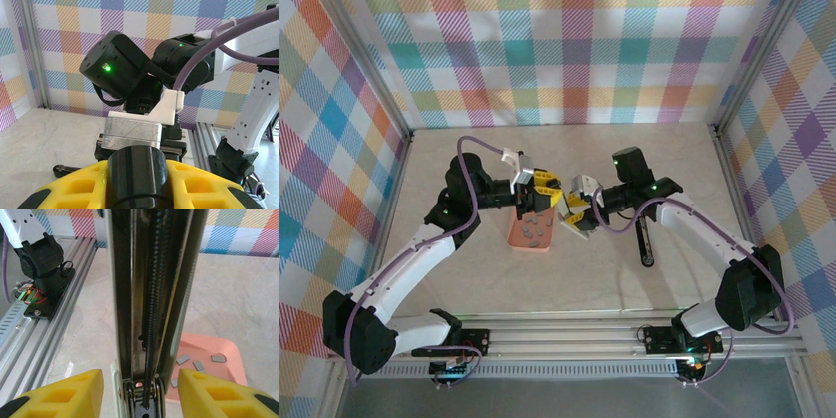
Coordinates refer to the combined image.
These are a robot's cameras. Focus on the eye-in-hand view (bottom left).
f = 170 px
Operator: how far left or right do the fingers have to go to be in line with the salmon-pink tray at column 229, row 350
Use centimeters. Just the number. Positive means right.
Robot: 18.2
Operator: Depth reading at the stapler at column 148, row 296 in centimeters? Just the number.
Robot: 6.5
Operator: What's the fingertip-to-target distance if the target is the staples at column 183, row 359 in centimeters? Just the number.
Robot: 28.0
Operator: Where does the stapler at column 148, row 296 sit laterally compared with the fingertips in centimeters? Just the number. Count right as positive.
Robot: 0.3
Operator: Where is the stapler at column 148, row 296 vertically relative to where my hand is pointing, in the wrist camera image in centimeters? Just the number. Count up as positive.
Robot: 5.0
